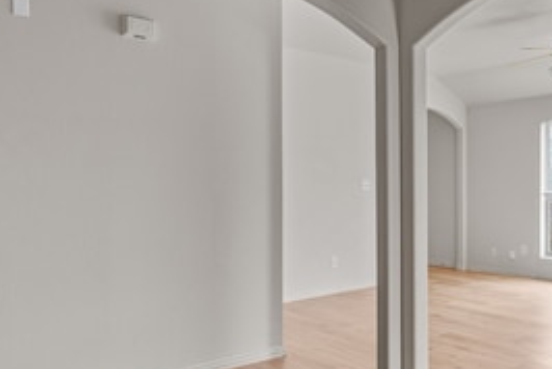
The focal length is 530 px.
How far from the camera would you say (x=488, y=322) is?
463cm

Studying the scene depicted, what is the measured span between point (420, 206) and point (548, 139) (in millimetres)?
4678

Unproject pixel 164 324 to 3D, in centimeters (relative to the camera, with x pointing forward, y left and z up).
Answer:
(375, 66, -91)

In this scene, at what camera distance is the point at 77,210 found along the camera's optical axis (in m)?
3.50

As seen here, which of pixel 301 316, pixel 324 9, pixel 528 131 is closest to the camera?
pixel 324 9

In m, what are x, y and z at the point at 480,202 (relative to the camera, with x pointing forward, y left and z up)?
(7.60, -3.12, -0.27)

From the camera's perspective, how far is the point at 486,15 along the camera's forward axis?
430 centimetres

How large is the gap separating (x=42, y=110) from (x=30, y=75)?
0.20 metres

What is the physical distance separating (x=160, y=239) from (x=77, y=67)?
1155 millimetres

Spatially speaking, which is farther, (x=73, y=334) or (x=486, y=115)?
(x=486, y=115)

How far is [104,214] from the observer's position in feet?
11.7

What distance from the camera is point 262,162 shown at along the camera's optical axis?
409 cm

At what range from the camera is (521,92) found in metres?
6.72

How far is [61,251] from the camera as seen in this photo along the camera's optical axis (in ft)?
11.3

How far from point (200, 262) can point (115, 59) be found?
141cm

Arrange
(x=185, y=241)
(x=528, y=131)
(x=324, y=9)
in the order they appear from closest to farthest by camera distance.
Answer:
(x=324, y=9) → (x=185, y=241) → (x=528, y=131)

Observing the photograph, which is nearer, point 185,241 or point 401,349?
point 401,349

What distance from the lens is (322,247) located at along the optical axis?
625 centimetres

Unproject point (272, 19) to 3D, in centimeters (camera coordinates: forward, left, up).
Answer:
(409, -2, 123)

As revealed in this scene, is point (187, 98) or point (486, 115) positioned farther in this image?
point (486, 115)

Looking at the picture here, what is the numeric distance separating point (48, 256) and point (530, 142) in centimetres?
598

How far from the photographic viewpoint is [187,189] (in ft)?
12.6

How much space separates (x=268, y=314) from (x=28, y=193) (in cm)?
176
